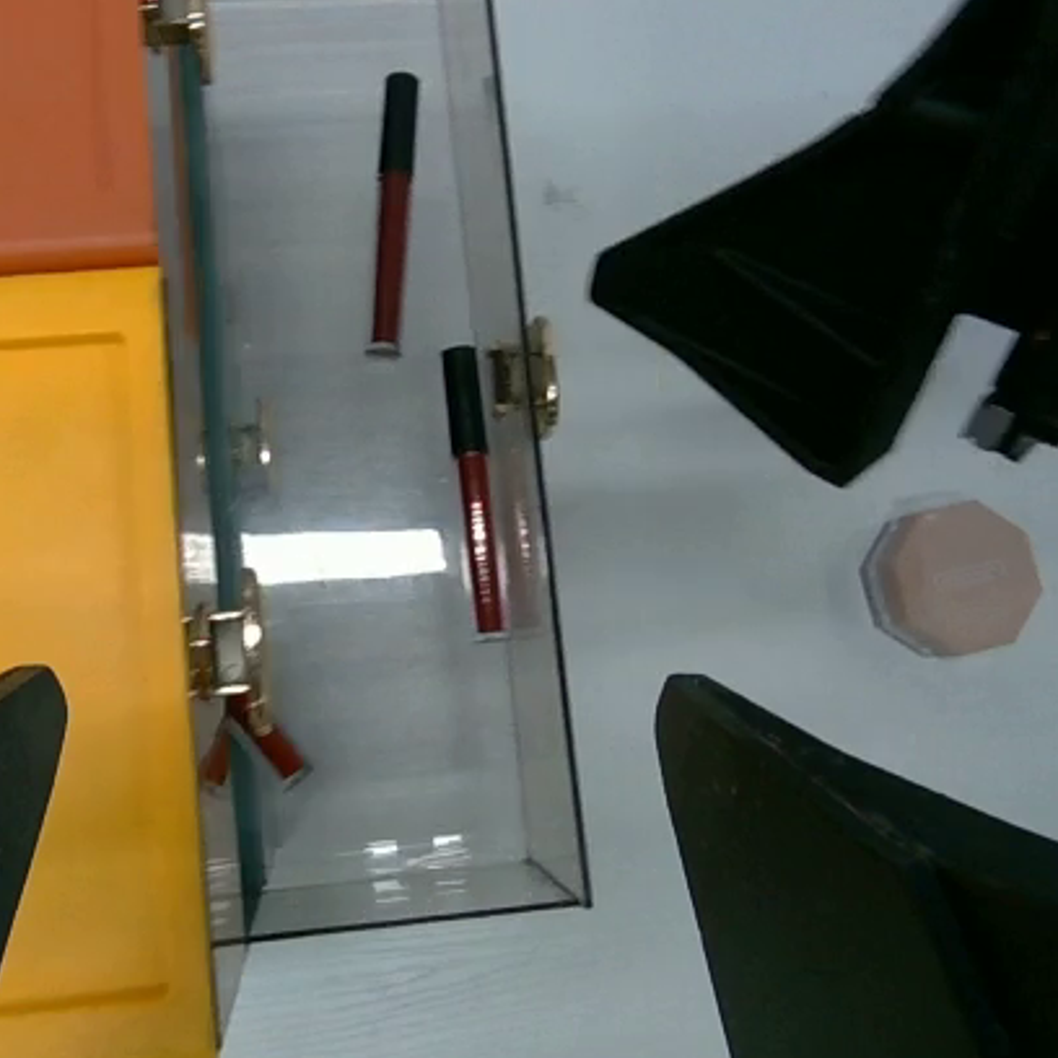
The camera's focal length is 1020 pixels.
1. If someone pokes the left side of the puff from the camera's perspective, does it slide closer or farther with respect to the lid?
farther
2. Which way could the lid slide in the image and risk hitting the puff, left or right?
right
